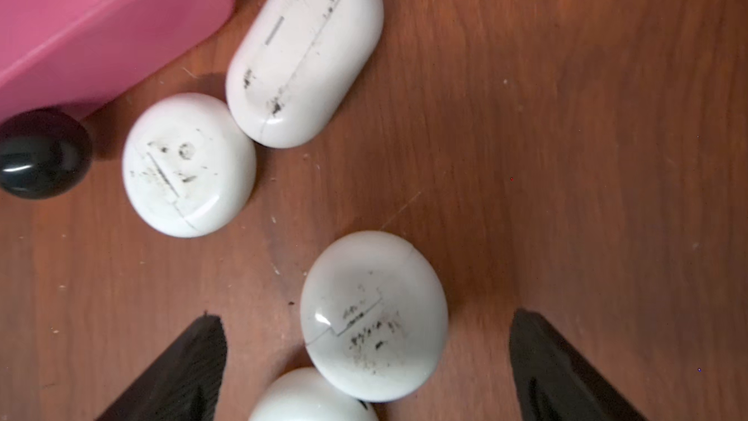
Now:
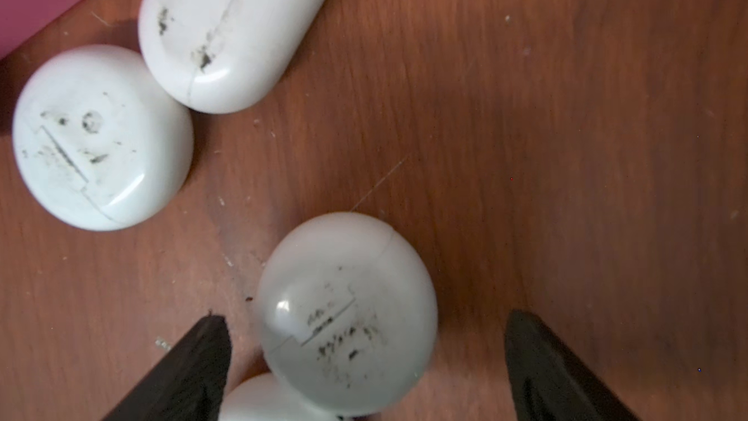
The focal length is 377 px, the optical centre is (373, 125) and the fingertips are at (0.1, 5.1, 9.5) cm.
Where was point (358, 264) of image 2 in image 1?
[385, 270]
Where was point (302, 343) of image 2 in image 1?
[337, 334]
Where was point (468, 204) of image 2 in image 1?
[474, 228]
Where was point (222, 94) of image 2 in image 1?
[286, 133]
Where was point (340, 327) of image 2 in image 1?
[369, 321]
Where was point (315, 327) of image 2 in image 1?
[349, 321]
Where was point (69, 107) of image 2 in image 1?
[170, 139]
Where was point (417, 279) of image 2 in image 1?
[431, 287]
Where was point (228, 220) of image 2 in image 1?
[278, 236]
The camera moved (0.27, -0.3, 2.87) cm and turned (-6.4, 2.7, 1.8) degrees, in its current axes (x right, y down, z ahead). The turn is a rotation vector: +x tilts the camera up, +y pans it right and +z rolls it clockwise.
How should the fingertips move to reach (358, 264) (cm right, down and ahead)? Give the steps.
In image 1: (385, 270)
Lens distortion: small
Without the rotation = (385, 270) rotated by (6.4, -2.7, -1.8) degrees = (371, 223)
Shift in y = 223 − 264 = -41 px
Pixels from centre = 223 − 125 = 98 px
Depth = (focal length × move down − pixels from centre × move ahead) / shift = (377 × (-0.3) − 98 × 2.87) / (-41) = (-113.1 − 281.26) / (-41) = -394.36 / (-41) = 9.6 cm
Right of the camera ≈ -0.4 cm
Down from the camera ≈ 3.3 cm
From the fingertips = (right, down, depth) − fingertips = (-0.4, 3.3, 9.6) − (0.1, 5.1, 9.5) = (-0.5, -1.8, 0.1) cm
Would closing now pinch that exact spot? maybe
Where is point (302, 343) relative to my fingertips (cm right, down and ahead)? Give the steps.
In image 1: (337, 334)
Lens distortion: small
Without the rotation = (337, 334) rotated by (6.4, -2.7, -1.8) degrees = (327, 284)
Shift in y = 284 − 343 = -59 px
Pixels from centre = 284 − 125 = 159 px
Depth = (focal length × move down − pixels from centre × move ahead) / shift = (377 × (-0.3) − 159 × 2.87) / (-59) = (-113.1 − 456.33) / (-59) = -569.43 / (-59) = 9.7 cm
Right of the camera ≈ -1.8 cm
Down from the camera ≈ 5.2 cm
From the fingertips = (right, down, depth) − fingertips = (-1.8, 5.2, 9.7) − (0.1, 5.1, 9.5) = (-1.9, 0.1, 0.2) cm
Would closing now pinch that exact spot? yes
